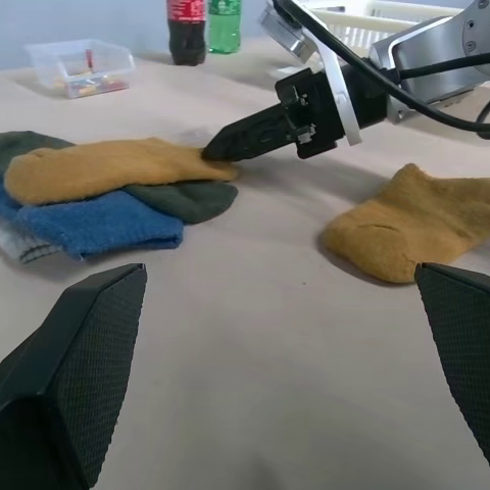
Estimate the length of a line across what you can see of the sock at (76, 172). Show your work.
Actual span ≈ 13.6 cm
Endpoints: (5, 181), (200, 157)
Span in pixels = √((200 − 5)² + (181 − 157)²) = 196 px
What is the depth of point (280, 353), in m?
0.178
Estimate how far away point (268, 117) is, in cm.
28.4
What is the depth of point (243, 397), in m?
0.158
